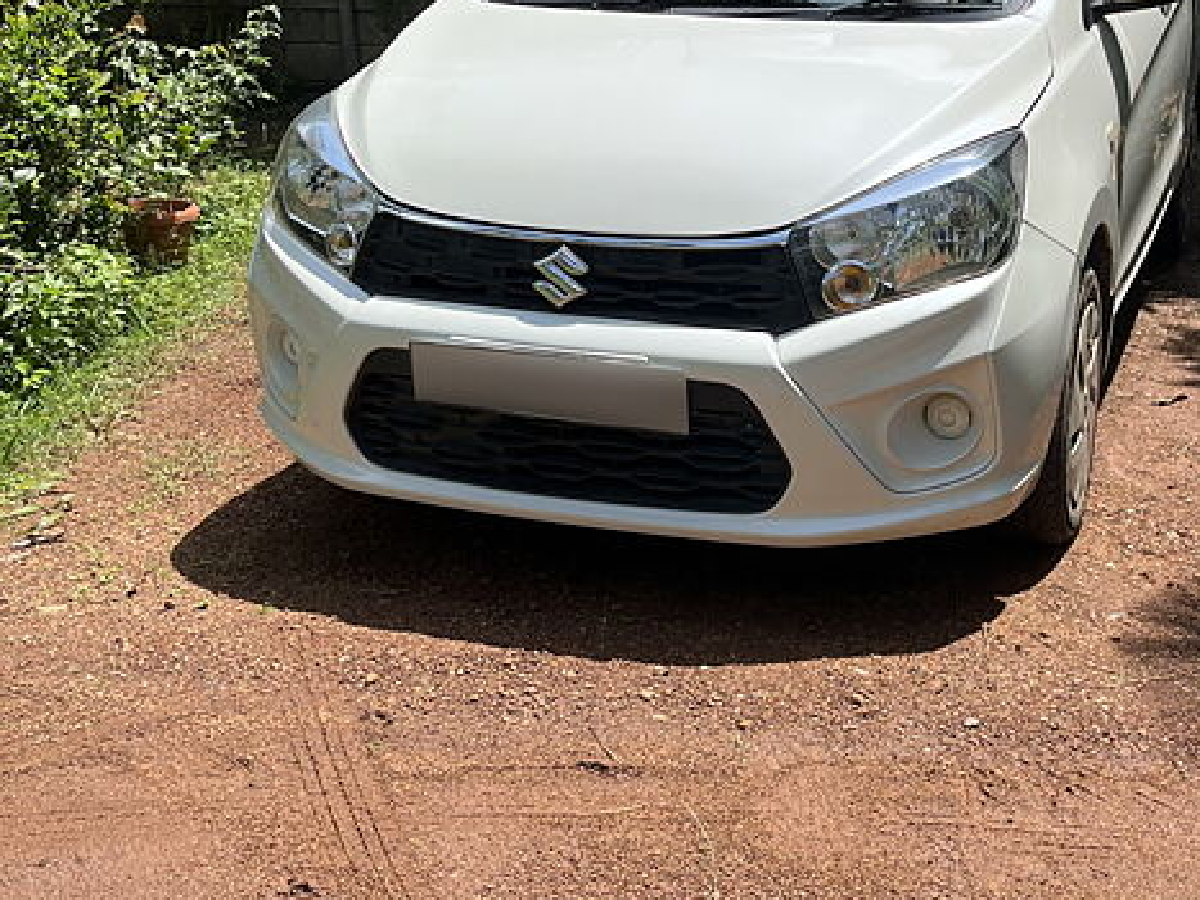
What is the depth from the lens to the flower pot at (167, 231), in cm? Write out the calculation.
Edges: (124, 231), (196, 231)
Actual span parallel to the image plane ≈ 26.3 cm
Apparent span = 196 - 124 = 72 px
Focal length ≈ 1720 px
Distance = focal length * actual span / apparent span = 1720 * 26.3 / 72 = 628.3 cm
